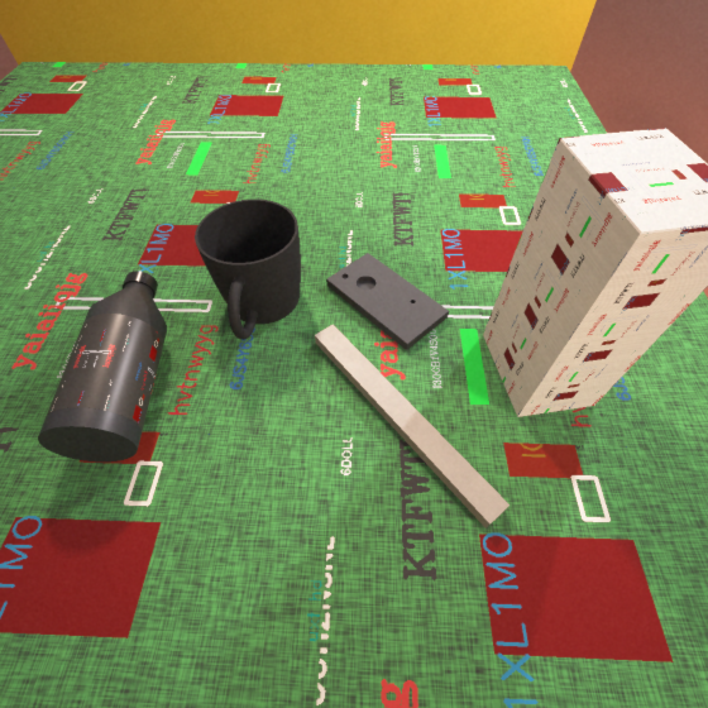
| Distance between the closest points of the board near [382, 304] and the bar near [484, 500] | 0.038 m |
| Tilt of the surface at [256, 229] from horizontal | 86° |
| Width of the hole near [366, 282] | 0.021 m |
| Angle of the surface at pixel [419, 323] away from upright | 89° |
